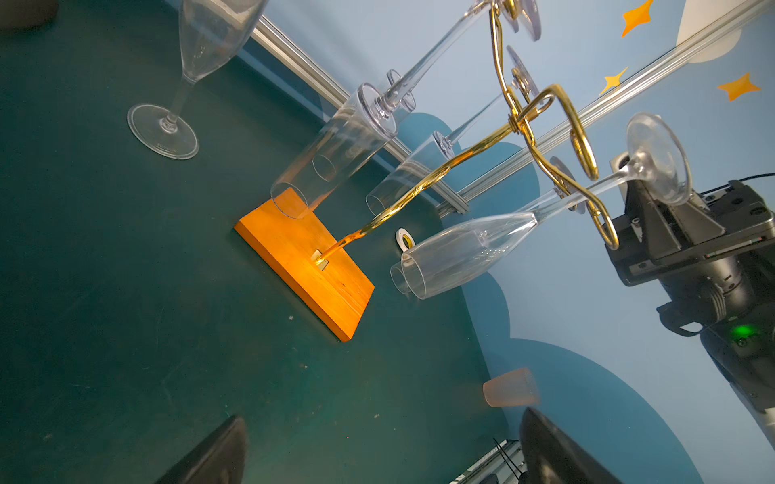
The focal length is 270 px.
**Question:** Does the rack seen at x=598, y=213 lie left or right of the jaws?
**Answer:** right

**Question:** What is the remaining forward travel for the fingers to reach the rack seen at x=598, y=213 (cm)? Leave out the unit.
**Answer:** 14.4

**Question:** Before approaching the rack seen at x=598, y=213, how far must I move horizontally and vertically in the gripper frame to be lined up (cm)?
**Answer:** right 17.2 and up 3.0

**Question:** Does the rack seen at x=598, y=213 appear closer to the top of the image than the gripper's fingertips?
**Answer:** yes

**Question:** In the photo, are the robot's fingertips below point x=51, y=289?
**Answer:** yes

